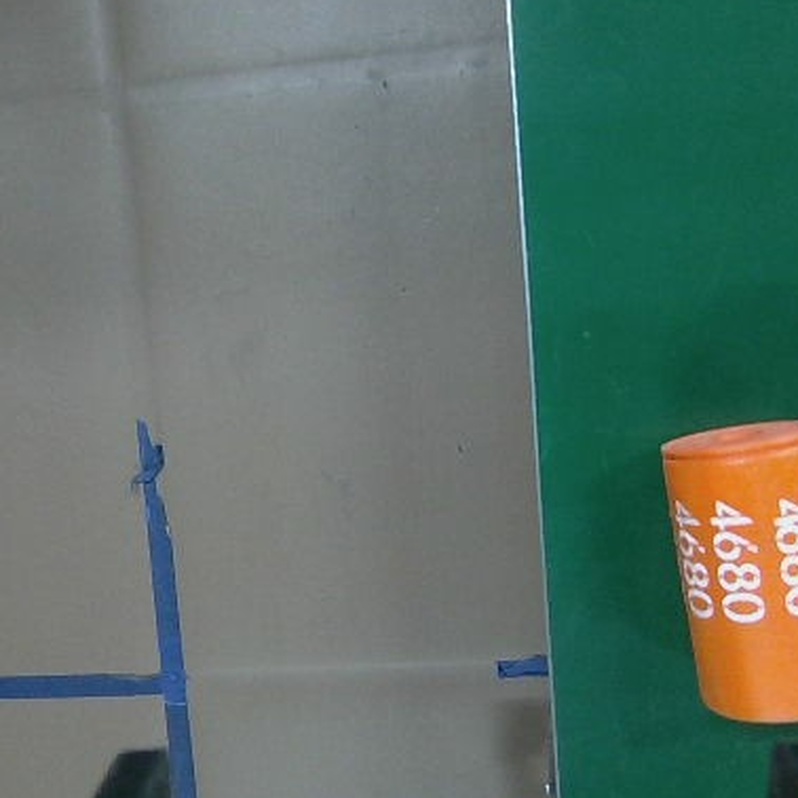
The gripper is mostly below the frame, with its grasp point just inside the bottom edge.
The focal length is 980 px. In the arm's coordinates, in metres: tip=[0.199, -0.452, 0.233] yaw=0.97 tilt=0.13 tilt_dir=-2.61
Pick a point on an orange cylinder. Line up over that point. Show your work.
Orange cylinder: at (752, 505)
Spot straight below the gripper: (493, 537)
Gap right in the picture ≈ 0.075 m
Gap up in the picture ≈ 0.027 m
Picture right, in the arm's axes = (cos(yaw), sin(yaw)) = (cos(0.97), sin(0.97)) = (0.565, 0.825)
Picture up, in the arm's axes = (-sin(yaw), cos(yaw)) = (-0.825, 0.565)
Move = gap right × picture right + gap up × picture up = 0.075 × (0.565, 0.825) + 0.027 × (-0.825, 0.565) = (0.020, 0.077) m
Goal = tip + move = (0.199, -0.452) + (0.020, 0.077) = (0.219, -0.375) m
Length of the move = √(0.020² + 0.077²) = 0.080 m
Lined up before the move (within 0.02 m)? 0.080 ≥ 0.02, so no
